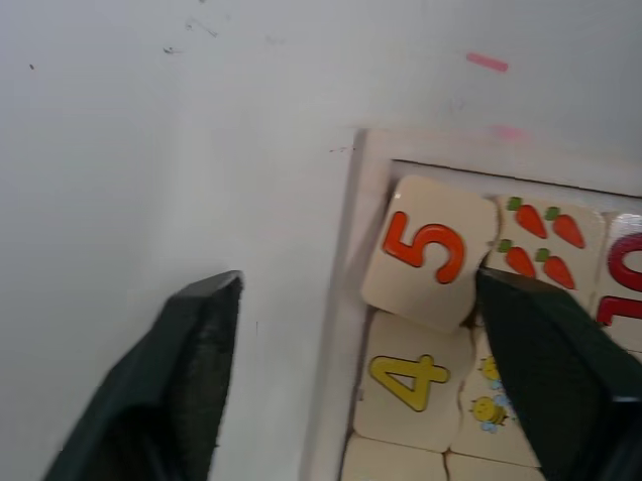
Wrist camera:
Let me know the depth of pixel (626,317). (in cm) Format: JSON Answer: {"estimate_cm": 10.7}
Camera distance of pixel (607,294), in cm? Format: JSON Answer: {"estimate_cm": 10.8}
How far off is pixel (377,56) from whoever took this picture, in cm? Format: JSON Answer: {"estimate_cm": 11.0}
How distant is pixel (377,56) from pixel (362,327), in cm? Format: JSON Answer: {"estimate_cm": 7.7}
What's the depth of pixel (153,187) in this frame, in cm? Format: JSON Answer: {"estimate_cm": 11.5}
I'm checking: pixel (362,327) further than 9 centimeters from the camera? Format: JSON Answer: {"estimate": true}
